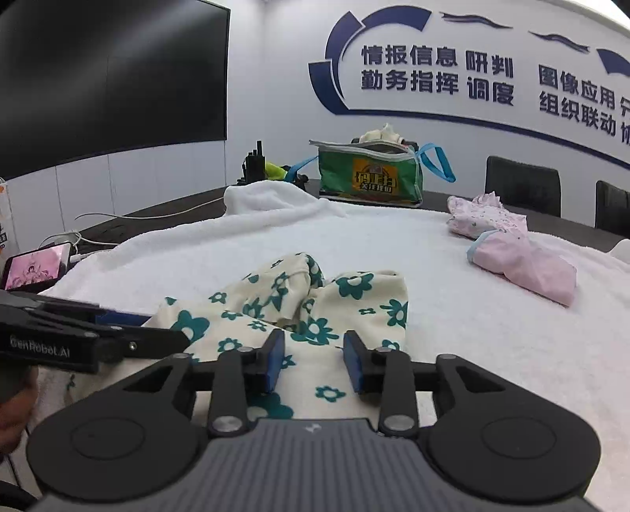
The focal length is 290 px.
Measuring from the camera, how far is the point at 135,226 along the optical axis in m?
0.556

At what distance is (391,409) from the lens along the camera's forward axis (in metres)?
0.062

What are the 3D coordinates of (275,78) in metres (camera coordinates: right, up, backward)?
(-0.411, 2.007, -2.636)

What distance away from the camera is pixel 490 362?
0.645 ft

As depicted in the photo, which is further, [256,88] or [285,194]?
[256,88]

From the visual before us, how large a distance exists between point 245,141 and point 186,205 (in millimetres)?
2260

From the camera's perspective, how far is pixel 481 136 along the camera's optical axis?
2062 millimetres

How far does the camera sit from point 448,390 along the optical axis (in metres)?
0.071

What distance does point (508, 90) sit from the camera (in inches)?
69.56

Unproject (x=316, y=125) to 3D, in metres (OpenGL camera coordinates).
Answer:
(0.017, 1.419, -2.672)

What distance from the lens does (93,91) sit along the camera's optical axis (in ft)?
4.061

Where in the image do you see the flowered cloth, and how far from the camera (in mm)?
(315, 315), 216 mm

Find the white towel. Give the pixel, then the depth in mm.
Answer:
[453, 335], 232 mm

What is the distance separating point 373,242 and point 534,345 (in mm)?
284

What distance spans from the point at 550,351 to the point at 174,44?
2.702 meters

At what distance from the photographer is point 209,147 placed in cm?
232.0

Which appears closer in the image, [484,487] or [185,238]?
[484,487]

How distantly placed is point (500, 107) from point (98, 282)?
2.818 m

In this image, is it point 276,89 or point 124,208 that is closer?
point 124,208
